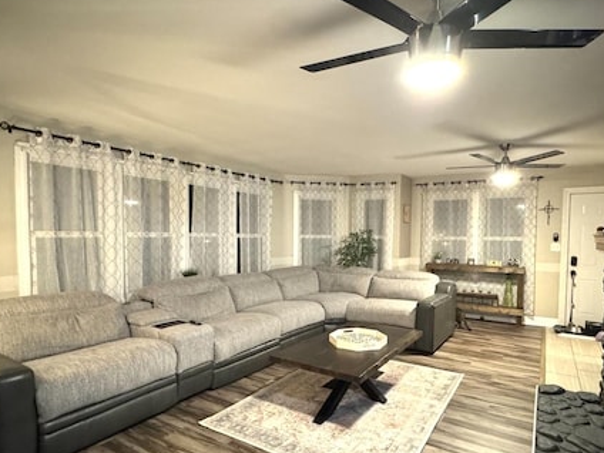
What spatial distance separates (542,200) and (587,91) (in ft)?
11.4

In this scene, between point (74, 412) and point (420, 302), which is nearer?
point (74, 412)

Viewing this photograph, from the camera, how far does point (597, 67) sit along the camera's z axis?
2202mm

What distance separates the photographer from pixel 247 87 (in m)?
2.62

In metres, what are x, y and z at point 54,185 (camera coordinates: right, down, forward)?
(-2.19, -0.35, 3.50)

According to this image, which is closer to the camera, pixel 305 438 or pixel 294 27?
pixel 294 27

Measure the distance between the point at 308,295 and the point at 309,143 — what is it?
2.26 metres

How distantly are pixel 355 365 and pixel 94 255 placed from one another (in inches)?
106

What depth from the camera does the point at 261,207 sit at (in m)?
5.79

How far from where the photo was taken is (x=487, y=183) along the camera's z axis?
5.86 meters

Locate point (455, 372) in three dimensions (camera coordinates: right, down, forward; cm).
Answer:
(156, 149, 363)

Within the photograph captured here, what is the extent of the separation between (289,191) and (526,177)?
3682 millimetres

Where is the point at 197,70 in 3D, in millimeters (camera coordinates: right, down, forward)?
(-624, -934, 2380)

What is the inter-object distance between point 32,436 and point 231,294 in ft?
7.75

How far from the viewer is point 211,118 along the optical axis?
10.9ft

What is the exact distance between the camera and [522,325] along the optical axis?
5458 mm

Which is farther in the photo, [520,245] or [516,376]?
[520,245]

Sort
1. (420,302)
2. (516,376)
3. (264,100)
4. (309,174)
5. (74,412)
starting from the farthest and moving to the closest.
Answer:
(309,174), (420,302), (516,376), (264,100), (74,412)

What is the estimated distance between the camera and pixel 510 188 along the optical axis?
577 centimetres

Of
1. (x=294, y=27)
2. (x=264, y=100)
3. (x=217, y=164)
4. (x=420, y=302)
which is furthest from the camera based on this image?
(x=217, y=164)

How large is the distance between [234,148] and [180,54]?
2229mm

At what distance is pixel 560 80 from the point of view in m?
2.39

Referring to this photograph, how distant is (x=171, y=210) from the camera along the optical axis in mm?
4520
